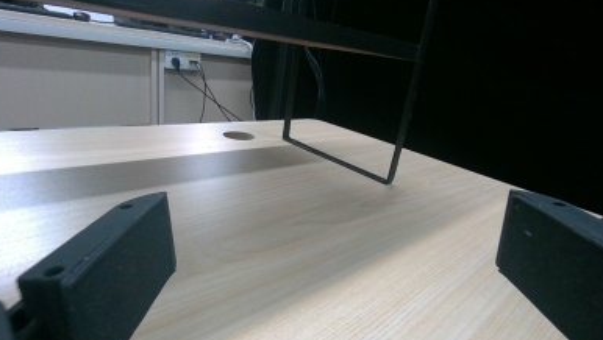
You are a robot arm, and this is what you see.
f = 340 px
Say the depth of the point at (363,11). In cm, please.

I'd say 135.4 centimetres.

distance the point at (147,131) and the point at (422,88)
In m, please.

1.021 metres or so.

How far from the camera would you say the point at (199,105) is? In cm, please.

Roughly 184.7 centimetres.

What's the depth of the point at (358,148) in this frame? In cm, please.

The camera is 56.7 centimetres from the point at (358,148).

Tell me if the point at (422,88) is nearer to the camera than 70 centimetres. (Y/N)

N.

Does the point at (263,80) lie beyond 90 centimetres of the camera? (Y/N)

Y.

